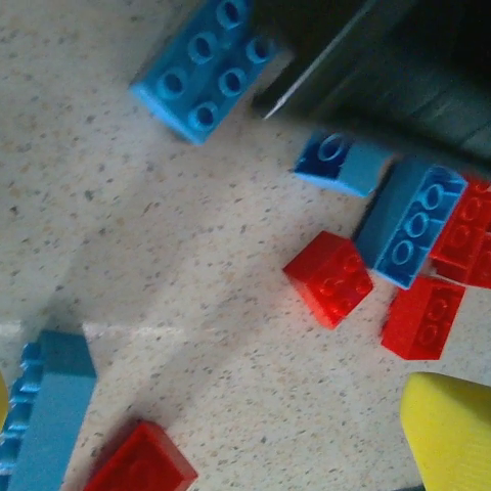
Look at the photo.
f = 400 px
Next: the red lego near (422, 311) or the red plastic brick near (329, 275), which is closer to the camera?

the red plastic brick

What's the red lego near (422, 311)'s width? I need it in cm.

4 centimeters

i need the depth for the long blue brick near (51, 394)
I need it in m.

0.14 meters

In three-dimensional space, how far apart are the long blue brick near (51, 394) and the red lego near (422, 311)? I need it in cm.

20 centimeters

